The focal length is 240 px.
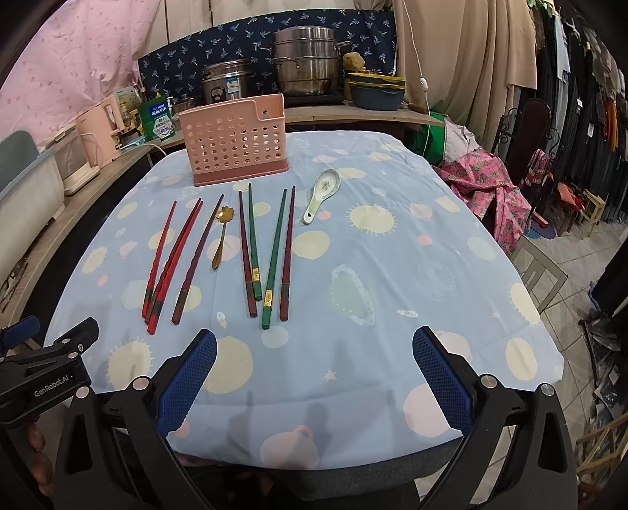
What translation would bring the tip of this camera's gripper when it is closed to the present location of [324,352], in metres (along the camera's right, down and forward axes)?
(0.006, 0.036, 0.063)

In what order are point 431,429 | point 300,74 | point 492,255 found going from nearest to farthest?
point 431,429 < point 492,255 < point 300,74

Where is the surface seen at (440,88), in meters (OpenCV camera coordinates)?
(0.676, -0.947, 0.927)

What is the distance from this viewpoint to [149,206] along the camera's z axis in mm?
373

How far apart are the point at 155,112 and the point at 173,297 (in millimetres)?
825

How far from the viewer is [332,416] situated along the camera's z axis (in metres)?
0.15

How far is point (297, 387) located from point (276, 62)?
1069 millimetres

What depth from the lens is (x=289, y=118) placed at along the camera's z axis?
0.69 meters

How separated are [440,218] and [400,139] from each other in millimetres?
736

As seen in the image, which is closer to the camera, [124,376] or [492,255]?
[124,376]

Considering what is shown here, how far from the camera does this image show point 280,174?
1.355 feet

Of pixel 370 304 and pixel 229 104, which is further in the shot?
pixel 229 104

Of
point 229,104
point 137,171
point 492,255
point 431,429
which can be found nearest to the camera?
point 431,429

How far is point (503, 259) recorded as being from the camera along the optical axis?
26.1 cm

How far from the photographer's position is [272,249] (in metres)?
0.28

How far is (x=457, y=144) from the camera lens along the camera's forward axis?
32.14 inches

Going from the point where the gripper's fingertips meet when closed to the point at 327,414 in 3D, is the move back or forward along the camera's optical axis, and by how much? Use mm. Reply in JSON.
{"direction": "forward", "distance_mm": 26}

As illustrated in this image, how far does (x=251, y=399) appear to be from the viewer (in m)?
0.16

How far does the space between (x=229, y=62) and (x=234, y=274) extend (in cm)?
102.9

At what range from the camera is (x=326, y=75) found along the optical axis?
0.77m

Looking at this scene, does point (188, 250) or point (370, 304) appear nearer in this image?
point (370, 304)

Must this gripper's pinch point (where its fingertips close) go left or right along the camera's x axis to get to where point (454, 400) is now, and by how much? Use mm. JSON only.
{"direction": "right", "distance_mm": 49}

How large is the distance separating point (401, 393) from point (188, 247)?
0.962ft

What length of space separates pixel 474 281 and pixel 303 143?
48.3 cm

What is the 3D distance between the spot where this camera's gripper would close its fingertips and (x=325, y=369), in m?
0.07

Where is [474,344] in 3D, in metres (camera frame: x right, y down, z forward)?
(0.149, 0.076, 0.185)

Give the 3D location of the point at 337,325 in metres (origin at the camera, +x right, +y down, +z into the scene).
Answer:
(0.019, 0.054, 0.211)
